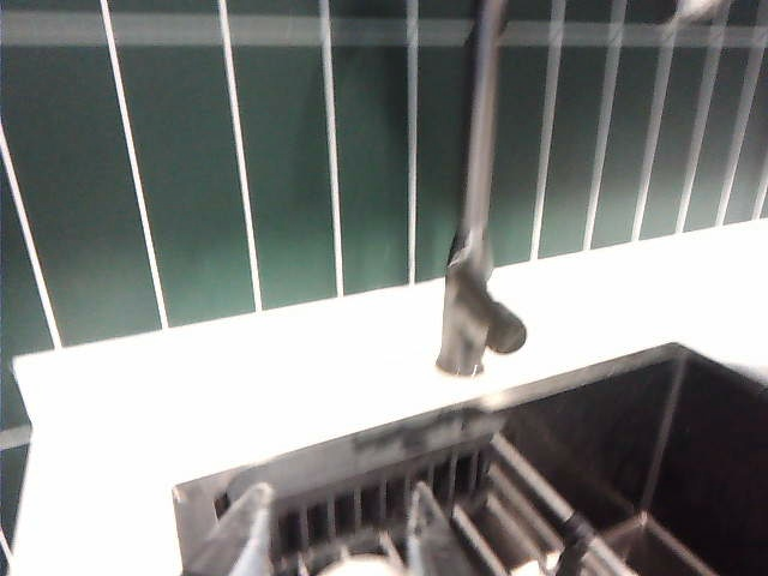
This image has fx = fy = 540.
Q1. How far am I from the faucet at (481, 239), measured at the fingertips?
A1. Estimated at 0.38 m.

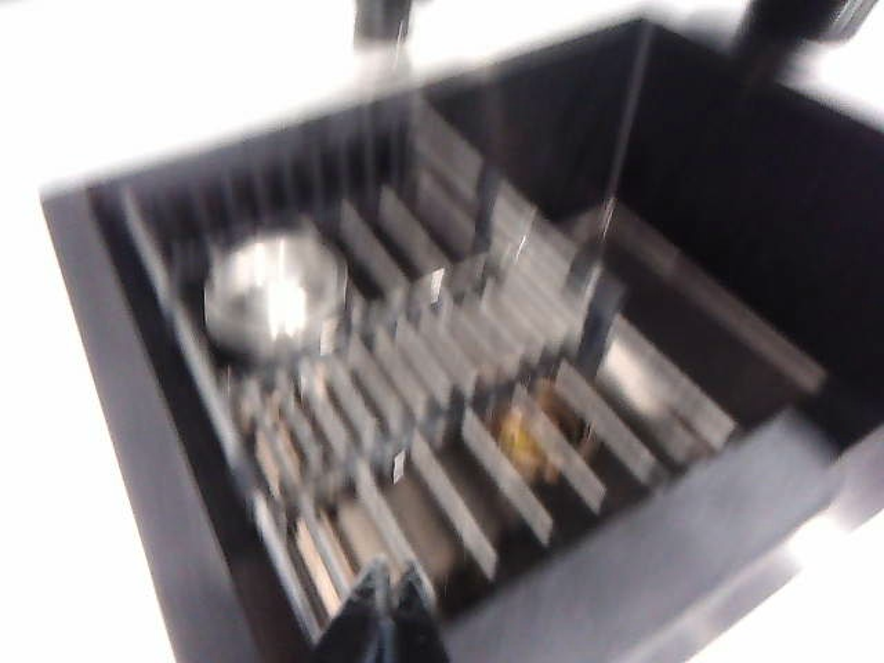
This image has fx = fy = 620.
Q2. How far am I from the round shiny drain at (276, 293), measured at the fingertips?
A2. Estimated at 0.31 m.

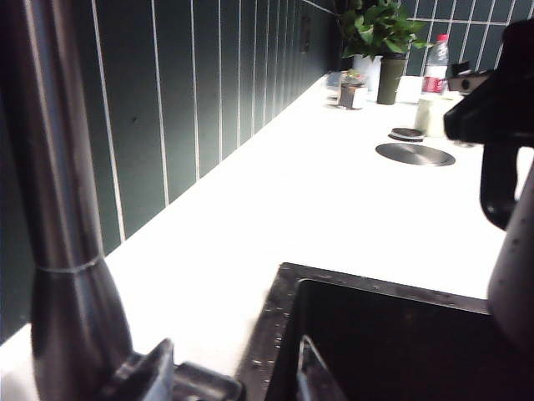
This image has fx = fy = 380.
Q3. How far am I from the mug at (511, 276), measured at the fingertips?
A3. Estimated at 0.09 m.

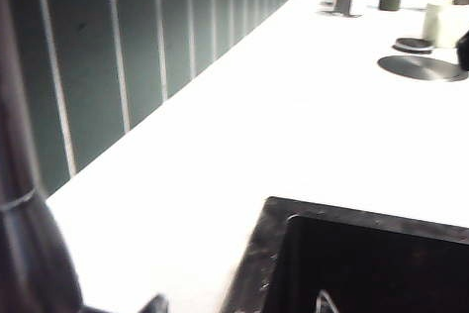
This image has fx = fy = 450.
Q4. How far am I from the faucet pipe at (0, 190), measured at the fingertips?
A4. Estimated at 0.09 m.

